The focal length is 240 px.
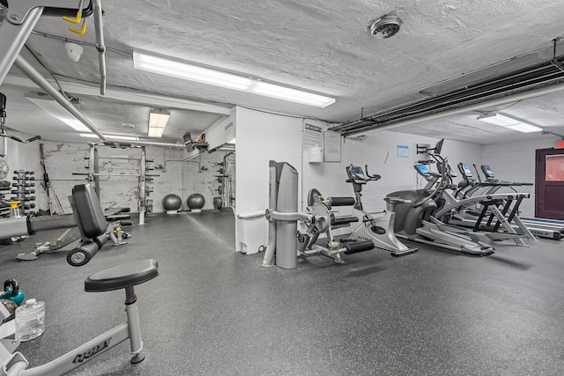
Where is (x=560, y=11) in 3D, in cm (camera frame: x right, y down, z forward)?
(203, -129, 173)

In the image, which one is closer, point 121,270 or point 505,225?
point 121,270

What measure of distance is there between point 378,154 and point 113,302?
5.60m

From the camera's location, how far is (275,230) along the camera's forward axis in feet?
11.1

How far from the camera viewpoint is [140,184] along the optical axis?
6.61 m

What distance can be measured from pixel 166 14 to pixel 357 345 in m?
2.79

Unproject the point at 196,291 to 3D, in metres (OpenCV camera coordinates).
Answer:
(-0.93, 1.11, 2.56)

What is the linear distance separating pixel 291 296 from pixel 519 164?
29.0ft

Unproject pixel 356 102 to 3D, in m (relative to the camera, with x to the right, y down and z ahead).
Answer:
(1.20, -1.38, 3.83)

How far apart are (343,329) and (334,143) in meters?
3.84

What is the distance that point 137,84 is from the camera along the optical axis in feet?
10.0

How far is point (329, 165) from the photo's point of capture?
5.08 m

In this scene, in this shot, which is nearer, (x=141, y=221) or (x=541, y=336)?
(x=541, y=336)

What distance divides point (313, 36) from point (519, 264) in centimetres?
407

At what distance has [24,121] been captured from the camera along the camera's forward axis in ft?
16.1

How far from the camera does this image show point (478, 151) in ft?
26.3

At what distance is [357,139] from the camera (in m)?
5.47

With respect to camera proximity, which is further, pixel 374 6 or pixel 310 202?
pixel 310 202

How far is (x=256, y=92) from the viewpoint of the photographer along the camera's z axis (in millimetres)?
3143

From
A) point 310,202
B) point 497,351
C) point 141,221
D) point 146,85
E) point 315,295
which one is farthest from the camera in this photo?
point 141,221

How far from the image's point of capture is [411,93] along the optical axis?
11.5 ft

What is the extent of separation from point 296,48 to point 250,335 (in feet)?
8.21

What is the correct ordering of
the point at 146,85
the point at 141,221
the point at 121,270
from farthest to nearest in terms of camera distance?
the point at 141,221, the point at 146,85, the point at 121,270
